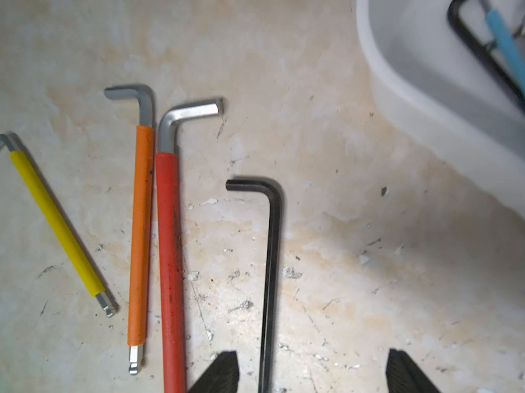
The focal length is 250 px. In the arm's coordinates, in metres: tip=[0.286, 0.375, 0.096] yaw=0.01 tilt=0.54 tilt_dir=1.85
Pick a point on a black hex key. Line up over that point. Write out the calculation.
Black hex key: pixel (270, 274)
Going straight down, the gripper lands at: (319, 306)
Gap right in the picture ~ -0.035 m
Gap up in the picture ~ 0.021 m
Picture right, in the arm's axes = (cos(yaw), sin(yaw)) = (cos(0.01), sin(0.01)) = (1.000, 0.010)
Picture up, in the arm's axes = (-sin(yaw), cos(yaw)) = (-0.010, 1.000)
Move = gap right * picture right + gap up * picture up = -0.035 * (1.000, 0.010) + 0.021 * (-0.010, 1.000) = (-0.035, 0.021) m
New position = tip + move = (0.286, 0.375) + (-0.035, 0.021) = (0.251, 0.396) m
Distance to move = sqrt((-0.035)**2 + 0.021**2) = 0.041 m
Lined up before moving (within 0.02 m)? 0.041 >= 0.02, so no
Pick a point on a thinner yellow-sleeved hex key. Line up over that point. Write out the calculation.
Thinner yellow-sleeved hex key: pixel (56, 219)
Going straight down, the gripper lands at: (319, 306)
Gap right in the picture ~ -0.213 m
Gap up in the picture ~ 0.058 m
Picture right, in the arm's axes = (cos(yaw), sin(yaw)) = (cos(0.01), sin(0.01)) = (1.000, 0.010)
Picture up, in the arm's axes = (-sin(yaw), cos(yaw)) = (-0.010, 1.000)
Move = gap right * picture right + gap up * picture up = -0.213 * (1.000, 0.010) + 0.058 * (-0.010, 1.000) = (-0.214, 0.056) m
New position = tip + move = (0.286, 0.375) + (-0.214, 0.056) = (0.072, 0.431) m
Distance to move = sqrt((-0.214)**2 + 0.056**2) = 0.221 m
Lined up before moving (within 0.02 m)? 0.221 >= 0.02, so no
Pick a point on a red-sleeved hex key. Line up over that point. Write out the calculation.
Red-sleeved hex key: pixel (170, 274)
Going straight down, the gripper lands at: (319, 306)
Gap right in the picture ~ -0.108 m
Gap up in the picture ~ 0.021 m
Picture right, in the arm's axes = (cos(yaw), sin(yaw)) = (cos(0.01), sin(0.01)) = (1.000, 0.010)
Picture up, in the arm's axes = (-sin(yaw), cos(yaw)) = (-0.010, 1.000)
Move = gap right * picture right + gap up * picture up = -0.108 * (1.000, 0.010) + 0.021 * (-0.010, 1.000) = (-0.108, 0.020) m
New position = tip + move = (0.286, 0.375) + (-0.108, 0.020) = (0.178, 0.395) m
Distance to move = sqrt((-0.108)**2 + 0.020**2) = 0.110 m
Lined up before moving (within 0.02 m)? 0.110 >= 0.02, so no
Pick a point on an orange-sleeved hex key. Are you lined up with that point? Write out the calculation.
Orange-sleeved hex key: pixel (139, 235)
Going straight down, the gripper lands at: (319, 306)
Gap right in the picture ~ -0.137 m
Gap up in the picture ~ 0.046 m
Picture right, in the arm's axes = (cos(yaw), sin(yaw)) = (cos(0.01), sin(0.01)) = (1.000, 0.010)
Picture up, in the arm's axes = (-sin(yaw), cos(yaw)) = (-0.010, 1.000)
Move = gap right * picture right + gap up * picture up = -0.137 * (1.000, 0.010) + 0.046 * (-0.010, 1.000) = (-0.137, 0.045) m
New position = tip + move = (0.286, 0.375) + (-0.137, 0.045) = (0.149, 0.420) m
Distance to move = sqrt((-0.137)**2 + 0.045**2) = 0.144 m
Lined up (within 0.02 m)? 0.144 >= 0.02, so no
